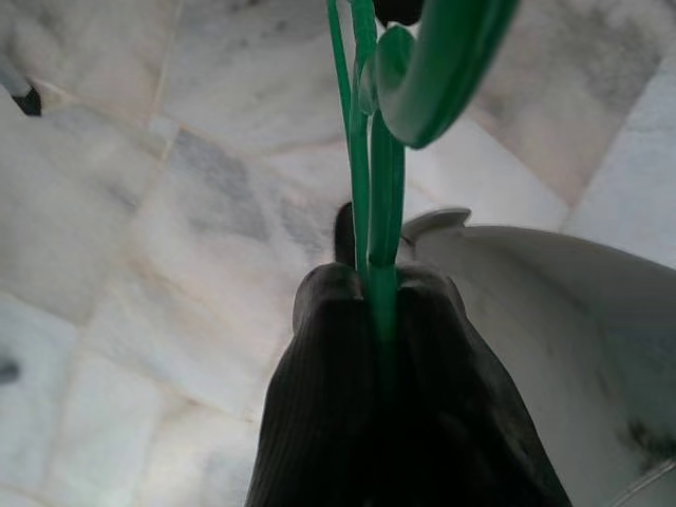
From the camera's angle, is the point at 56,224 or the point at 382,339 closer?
the point at 382,339

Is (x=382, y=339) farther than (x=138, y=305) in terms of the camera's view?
No

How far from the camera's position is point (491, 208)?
0.620 metres

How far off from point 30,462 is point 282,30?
75.1cm

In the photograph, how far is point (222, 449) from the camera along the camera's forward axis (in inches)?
26.04

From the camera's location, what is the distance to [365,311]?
7.2cm

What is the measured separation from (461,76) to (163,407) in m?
0.707

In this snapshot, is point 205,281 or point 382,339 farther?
point 205,281

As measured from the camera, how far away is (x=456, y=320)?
0.070 m

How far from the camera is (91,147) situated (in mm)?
605

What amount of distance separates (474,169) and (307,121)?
24.6 cm

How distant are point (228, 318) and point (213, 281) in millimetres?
59

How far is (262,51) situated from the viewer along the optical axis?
1.942 feet

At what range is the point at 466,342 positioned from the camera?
6.6cm

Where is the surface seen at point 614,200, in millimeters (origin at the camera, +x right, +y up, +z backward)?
(396, 77, -625)

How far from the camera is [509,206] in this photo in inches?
24.43

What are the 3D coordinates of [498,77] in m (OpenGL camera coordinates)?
(0.218, 0.246, -0.601)

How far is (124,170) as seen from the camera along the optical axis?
61.0 cm

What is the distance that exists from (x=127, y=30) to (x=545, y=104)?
591mm

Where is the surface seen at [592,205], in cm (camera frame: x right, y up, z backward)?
(36.3, 7.0, -62.5)

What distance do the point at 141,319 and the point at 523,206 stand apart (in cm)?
58.4
